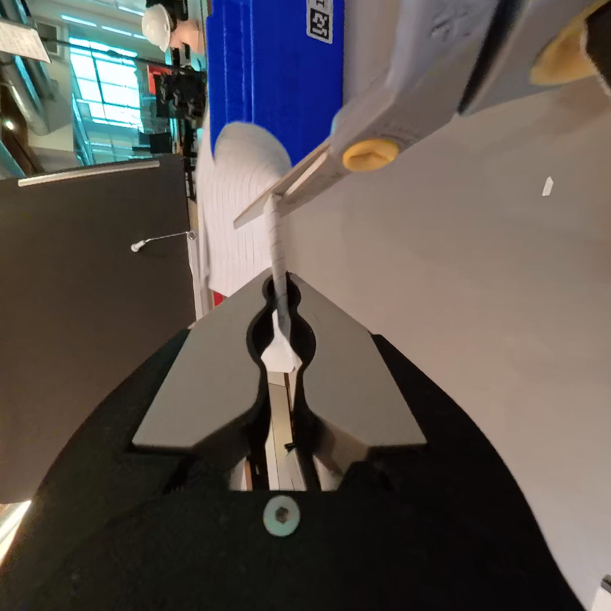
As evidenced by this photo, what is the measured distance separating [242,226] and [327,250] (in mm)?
222

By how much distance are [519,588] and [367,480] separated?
0.078 feet

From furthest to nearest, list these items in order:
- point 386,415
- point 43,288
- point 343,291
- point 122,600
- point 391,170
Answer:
point 43,288, point 343,291, point 391,170, point 386,415, point 122,600

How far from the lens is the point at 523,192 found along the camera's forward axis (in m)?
0.18

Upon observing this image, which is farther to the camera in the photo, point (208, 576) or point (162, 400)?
point (162, 400)

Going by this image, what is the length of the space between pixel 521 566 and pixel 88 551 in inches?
2.61

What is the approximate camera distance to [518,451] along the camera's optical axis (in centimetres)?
19.5

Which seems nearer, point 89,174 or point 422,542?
point 422,542

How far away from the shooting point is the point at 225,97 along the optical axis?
45.3cm

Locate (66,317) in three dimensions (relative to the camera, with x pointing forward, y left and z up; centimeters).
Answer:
(41.6, 33.9, -1.8)

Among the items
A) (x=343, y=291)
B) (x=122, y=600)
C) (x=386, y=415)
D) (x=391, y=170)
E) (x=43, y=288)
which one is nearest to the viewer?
(x=122, y=600)

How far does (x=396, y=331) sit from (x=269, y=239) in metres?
0.19

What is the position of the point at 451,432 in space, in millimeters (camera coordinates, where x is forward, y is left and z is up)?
(69, -32, -28)

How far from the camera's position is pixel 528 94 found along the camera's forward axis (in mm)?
80

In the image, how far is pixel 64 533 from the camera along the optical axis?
0.160 ft

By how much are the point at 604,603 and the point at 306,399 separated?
0.21 meters

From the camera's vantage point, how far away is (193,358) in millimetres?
84

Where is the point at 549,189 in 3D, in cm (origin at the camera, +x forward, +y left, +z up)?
(17.2, -12.9, 6.2)

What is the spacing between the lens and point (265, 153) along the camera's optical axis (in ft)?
0.54

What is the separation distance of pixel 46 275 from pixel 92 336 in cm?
11.4

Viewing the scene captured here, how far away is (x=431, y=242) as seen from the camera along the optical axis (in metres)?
0.24

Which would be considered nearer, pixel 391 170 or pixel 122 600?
pixel 122 600

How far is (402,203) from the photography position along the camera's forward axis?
26.4 cm
